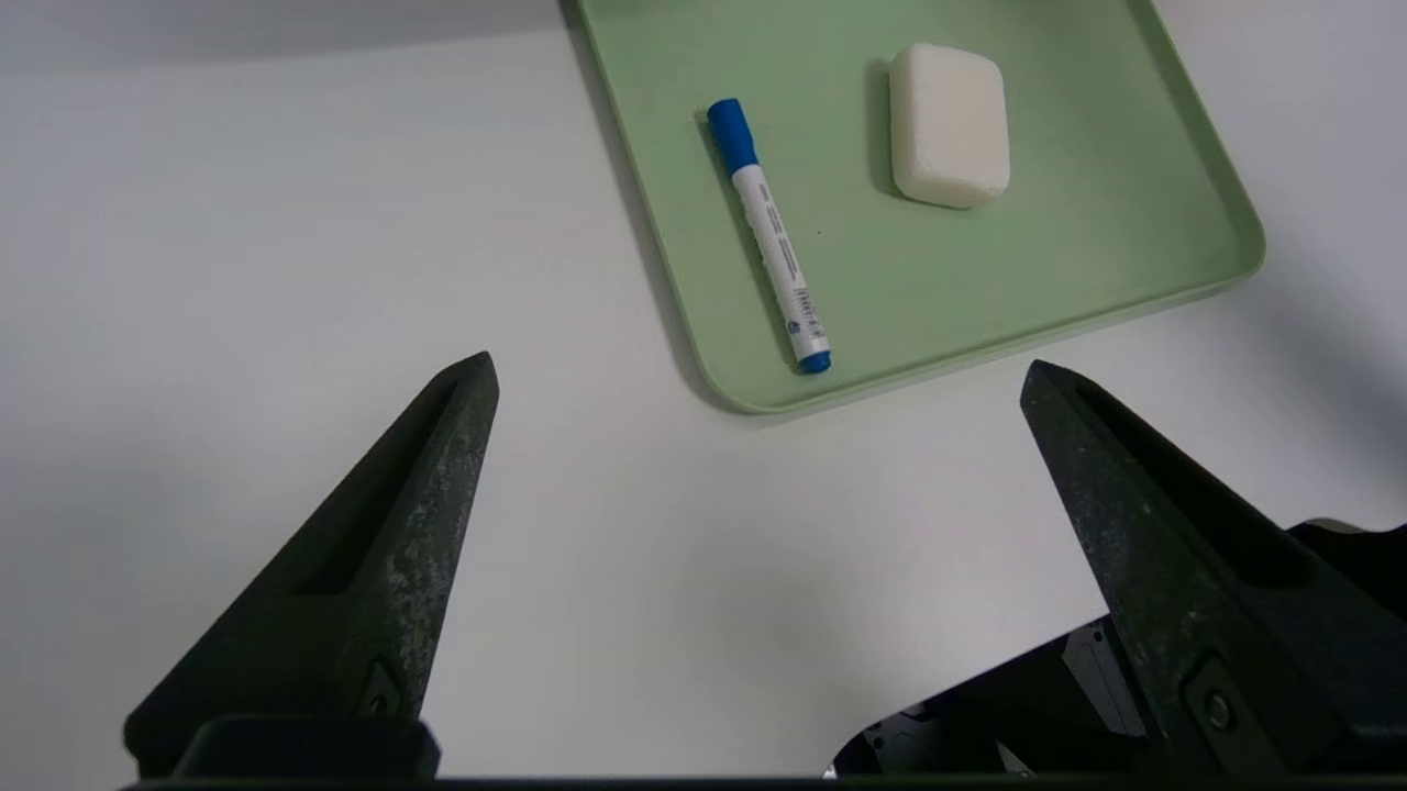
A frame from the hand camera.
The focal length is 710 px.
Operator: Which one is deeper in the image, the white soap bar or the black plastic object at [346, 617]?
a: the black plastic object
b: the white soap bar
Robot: b
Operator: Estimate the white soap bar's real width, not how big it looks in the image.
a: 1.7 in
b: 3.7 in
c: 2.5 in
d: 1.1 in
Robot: c
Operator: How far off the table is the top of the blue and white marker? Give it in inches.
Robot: 0.7 in
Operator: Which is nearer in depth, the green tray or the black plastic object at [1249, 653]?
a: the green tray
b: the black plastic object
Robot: b
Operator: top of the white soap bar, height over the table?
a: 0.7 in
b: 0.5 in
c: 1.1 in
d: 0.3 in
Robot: c
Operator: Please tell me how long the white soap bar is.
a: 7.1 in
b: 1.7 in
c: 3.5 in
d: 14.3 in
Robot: c
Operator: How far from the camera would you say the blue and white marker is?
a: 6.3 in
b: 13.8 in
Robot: b
